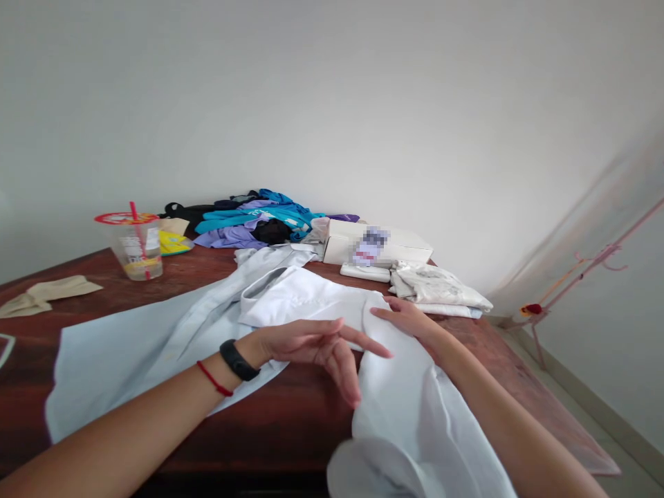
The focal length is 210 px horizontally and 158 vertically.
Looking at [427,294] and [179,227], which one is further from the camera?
[179,227]

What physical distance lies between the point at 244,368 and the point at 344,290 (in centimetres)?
27.6

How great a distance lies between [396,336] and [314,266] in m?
0.364

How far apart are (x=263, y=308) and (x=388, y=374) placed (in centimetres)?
25.1

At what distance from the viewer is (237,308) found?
433 millimetres

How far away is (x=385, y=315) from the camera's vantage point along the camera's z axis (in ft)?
1.308

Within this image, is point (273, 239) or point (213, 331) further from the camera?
point (273, 239)

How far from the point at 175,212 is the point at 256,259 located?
0.439 meters

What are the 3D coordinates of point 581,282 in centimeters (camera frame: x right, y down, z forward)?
(134.7, 24.1, 101.7)

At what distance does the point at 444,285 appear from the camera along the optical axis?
1.650 ft

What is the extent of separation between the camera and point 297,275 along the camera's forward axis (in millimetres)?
515

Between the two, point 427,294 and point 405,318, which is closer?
point 405,318

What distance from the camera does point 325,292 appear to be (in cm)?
48.8

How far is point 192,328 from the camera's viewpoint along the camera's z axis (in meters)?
0.375

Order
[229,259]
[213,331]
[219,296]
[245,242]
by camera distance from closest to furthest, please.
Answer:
[213,331] → [219,296] → [229,259] → [245,242]

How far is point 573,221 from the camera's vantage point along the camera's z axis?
1.022 metres

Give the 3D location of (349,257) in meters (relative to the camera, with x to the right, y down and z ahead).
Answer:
(0.054, 0.033, 0.645)

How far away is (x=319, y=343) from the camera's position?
283mm

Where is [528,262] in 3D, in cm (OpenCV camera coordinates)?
(122.7, 11.1, 120.9)

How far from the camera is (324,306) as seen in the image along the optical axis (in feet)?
1.454

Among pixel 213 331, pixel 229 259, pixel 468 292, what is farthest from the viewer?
pixel 229 259

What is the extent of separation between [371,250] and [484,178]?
33.30 inches

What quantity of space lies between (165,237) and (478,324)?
2.871ft
